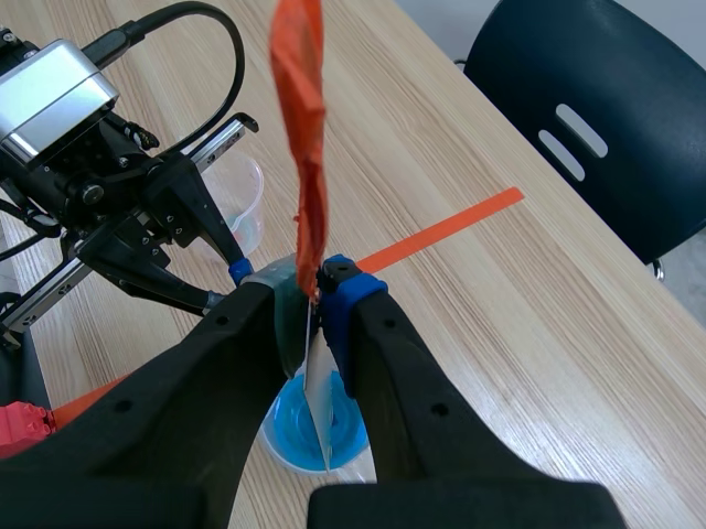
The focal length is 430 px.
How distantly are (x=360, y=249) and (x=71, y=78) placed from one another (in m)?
0.330

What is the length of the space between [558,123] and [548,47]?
4.54 inches

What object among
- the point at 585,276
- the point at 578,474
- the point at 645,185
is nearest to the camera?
the point at 578,474

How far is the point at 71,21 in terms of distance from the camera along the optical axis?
1.965 feet

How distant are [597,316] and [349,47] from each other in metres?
0.475

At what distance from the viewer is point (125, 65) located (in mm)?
568

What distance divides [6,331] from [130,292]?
5.9cm

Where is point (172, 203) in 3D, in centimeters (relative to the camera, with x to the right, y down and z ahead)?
(-10.0, -3.2, 23.0)

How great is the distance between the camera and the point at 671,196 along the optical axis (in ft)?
1.803

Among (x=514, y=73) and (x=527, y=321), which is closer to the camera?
(x=527, y=321)

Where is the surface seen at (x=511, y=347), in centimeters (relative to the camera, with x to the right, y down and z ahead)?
(15.2, 8.6, 43.2)

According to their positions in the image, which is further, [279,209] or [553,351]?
[279,209]

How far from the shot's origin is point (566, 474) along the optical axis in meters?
0.383

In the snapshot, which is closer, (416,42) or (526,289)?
(526,289)

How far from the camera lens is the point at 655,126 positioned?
562 mm

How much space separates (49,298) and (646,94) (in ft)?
2.250

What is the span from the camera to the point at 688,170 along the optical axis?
53.2 centimetres

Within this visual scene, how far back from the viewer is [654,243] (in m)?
0.574

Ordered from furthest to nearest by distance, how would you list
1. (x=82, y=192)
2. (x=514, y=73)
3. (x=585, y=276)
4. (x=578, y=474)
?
(x=514, y=73), (x=585, y=276), (x=578, y=474), (x=82, y=192)

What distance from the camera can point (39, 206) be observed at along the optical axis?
230 mm

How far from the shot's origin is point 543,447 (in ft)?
1.285

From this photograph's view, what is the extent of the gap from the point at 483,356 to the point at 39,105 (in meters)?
0.391

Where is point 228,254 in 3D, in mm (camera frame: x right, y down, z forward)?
(-70, -4, 231)
